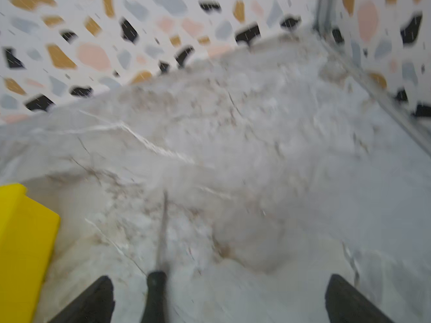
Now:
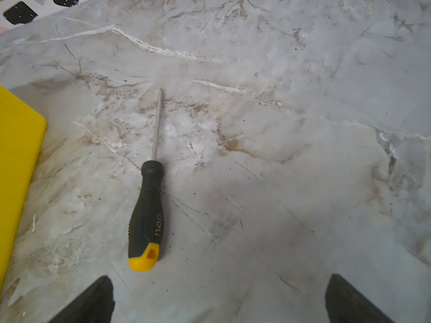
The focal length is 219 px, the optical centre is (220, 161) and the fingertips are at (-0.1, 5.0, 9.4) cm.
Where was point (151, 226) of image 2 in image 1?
out of view
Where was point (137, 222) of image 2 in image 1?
out of view
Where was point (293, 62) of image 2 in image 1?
[275, 172]
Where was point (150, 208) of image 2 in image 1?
[154, 322]
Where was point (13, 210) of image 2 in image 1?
[27, 314]
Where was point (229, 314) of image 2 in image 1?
out of view
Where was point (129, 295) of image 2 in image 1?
out of view
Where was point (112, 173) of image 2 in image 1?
[119, 276]
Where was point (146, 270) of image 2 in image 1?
out of view
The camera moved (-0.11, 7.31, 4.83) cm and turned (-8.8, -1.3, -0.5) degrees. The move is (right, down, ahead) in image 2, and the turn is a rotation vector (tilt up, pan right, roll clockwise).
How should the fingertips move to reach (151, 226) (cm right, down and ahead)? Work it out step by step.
Match in image 1: out of view, so can't triangulate
Estimated depth ≈ 17.2 cm
Right of the camera ≈ -5.4 cm
Down from the camera ≈ 4.8 cm
Offset = (right, down, depth) − fingertips = (-5.4, 4.8, 17.2) − (-0.1, 5.0, 9.4) = (-5.3, -0.2, 7.8) cm
Is that point where the fingertips would close? no
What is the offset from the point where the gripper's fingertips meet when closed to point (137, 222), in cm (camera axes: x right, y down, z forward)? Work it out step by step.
Match in image 1: out of view, so can't triangulate
Estimated depth ≈ 17.2 cm
Right of the camera ≈ -6.5 cm
Down from the camera ≈ 4.5 cm
Offset = (right, down, depth) − fingertips = (-6.5, 4.5, 17.2) − (-0.1, 5.0, 9.4) = (-6.4, -0.5, 7.8) cm
Is that point where the fingertips would close? no
